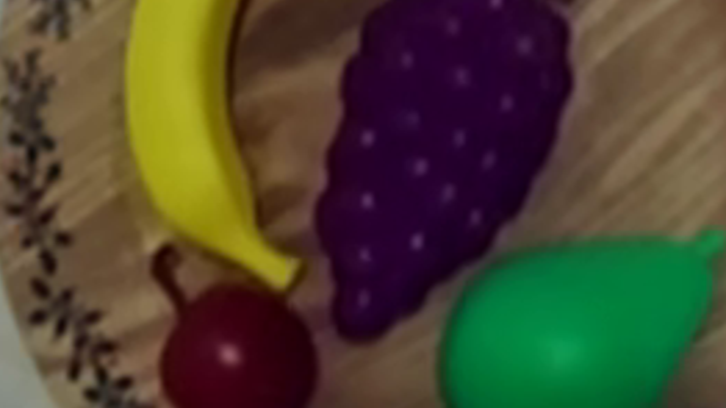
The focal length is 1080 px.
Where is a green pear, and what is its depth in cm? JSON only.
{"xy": [577, 317], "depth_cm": 29.1}
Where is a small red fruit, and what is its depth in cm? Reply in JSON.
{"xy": [242, 345], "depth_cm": 32.9}
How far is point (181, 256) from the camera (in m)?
0.378
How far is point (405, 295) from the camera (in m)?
0.325
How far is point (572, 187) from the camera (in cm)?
34.7
